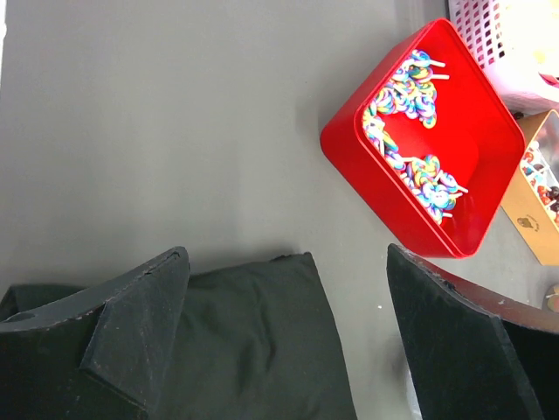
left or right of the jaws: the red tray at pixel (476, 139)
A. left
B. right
B.
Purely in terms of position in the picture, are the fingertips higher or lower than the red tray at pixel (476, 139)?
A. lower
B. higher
A.
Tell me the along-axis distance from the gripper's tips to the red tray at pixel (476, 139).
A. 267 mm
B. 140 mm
A.
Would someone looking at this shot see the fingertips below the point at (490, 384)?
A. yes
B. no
B.
